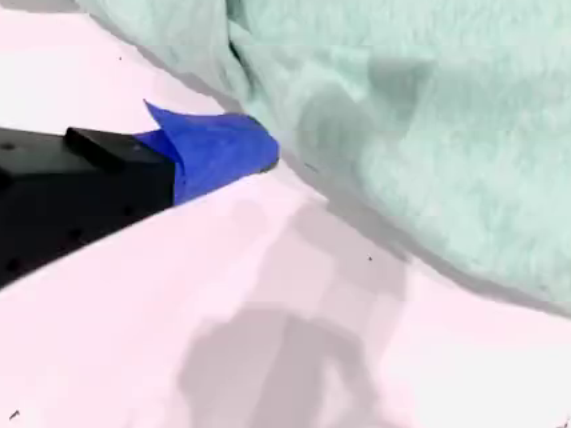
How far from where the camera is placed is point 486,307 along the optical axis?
0.12 meters

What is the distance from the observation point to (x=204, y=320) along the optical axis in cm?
15.9

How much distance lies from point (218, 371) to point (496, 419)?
7.0 cm

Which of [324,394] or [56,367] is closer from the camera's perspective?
[324,394]

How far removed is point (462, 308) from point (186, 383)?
77mm

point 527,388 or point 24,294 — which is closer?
point 527,388

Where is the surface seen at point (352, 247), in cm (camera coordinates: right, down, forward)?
(1.6, 0.9, 13.9)

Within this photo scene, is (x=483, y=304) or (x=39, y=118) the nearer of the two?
(x=483, y=304)

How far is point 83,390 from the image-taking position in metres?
0.18

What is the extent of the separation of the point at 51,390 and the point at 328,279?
101 mm

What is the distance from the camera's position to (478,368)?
0.386ft

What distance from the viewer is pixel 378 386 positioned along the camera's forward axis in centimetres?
12.9

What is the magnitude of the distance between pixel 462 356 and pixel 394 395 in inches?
0.70

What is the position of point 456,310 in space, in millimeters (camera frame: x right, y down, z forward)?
(36, 22, 122)

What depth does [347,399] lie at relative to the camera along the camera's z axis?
13.3 cm

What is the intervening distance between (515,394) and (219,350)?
0.07 meters

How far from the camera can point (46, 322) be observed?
0.641 ft

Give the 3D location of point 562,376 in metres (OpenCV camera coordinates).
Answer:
(0.051, 0.033, 0.109)

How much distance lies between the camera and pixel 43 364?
7.54 inches

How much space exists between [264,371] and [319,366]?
1.5 cm

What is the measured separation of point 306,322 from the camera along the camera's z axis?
5.58 inches
